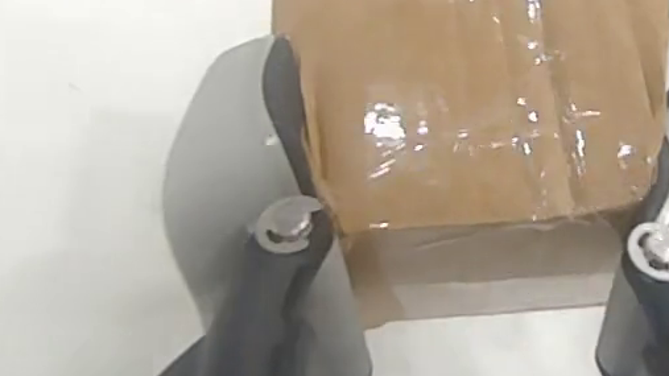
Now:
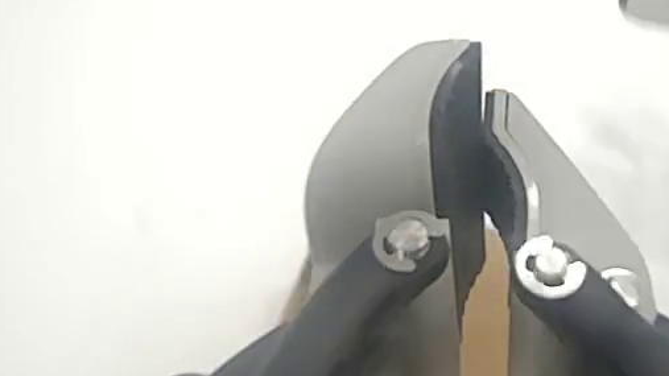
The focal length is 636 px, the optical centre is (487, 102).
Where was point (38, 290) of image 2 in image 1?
out of view
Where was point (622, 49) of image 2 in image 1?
out of view
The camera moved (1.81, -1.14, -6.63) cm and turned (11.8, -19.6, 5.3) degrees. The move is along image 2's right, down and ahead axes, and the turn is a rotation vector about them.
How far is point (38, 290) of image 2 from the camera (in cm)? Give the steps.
In image 1: out of view, so can't triangulate
Estimated depth ≈ 22.9 cm
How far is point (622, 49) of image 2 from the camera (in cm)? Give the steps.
In image 1: out of view, so can't triangulate
Estimated depth ≈ 48.8 cm
